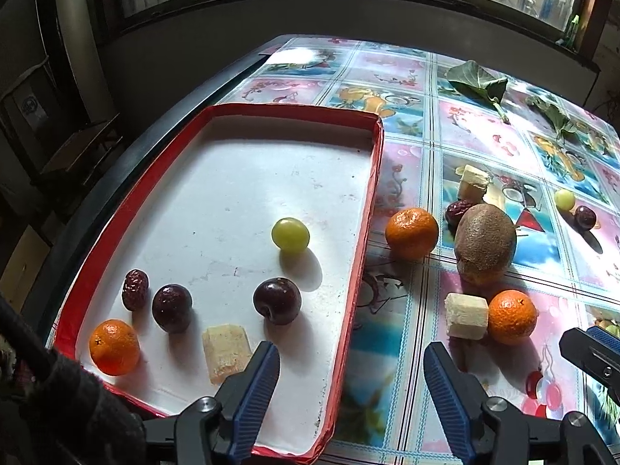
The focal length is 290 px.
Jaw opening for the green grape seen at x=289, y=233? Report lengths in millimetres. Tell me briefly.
About 25 millimeters.
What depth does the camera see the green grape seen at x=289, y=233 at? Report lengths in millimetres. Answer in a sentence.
The green grape seen at x=289, y=233 sits about 184 millimeters away.
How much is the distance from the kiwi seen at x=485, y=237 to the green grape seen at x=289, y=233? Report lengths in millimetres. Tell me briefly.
roughly 126 millimeters
